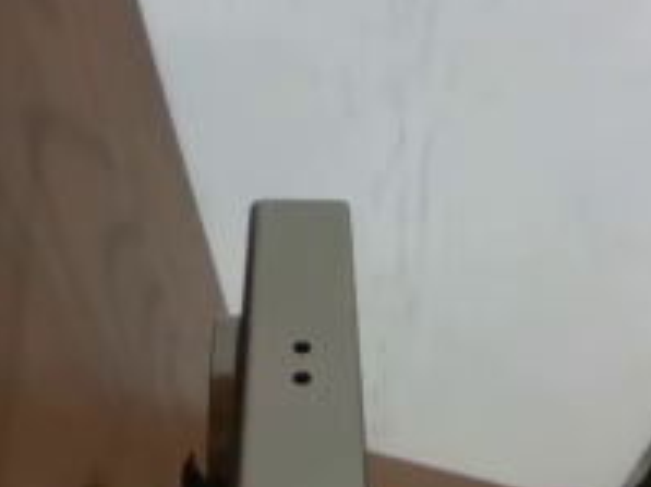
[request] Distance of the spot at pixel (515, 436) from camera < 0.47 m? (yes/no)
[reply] no
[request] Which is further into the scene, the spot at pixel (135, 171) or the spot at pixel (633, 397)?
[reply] the spot at pixel (633, 397)
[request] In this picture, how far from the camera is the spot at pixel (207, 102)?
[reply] around 0.62 m
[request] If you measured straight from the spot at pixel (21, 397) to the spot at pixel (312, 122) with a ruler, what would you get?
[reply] around 0.22 m
